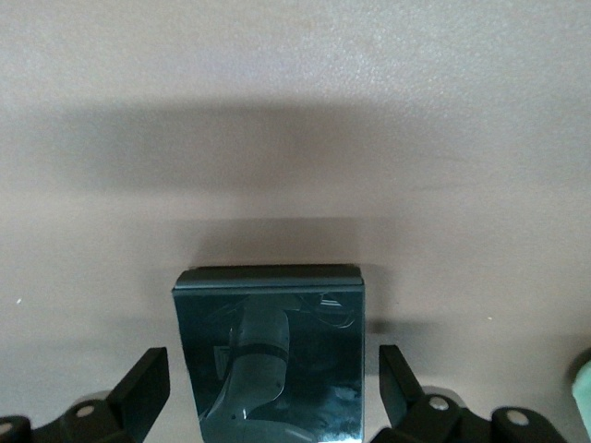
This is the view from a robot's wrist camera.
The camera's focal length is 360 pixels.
**Question:** What lateral and vertical jog brings the TCP onto the line toward the black phone at x=268, y=351?
**Answer:** 0.0 inches left, 0.6 inches up

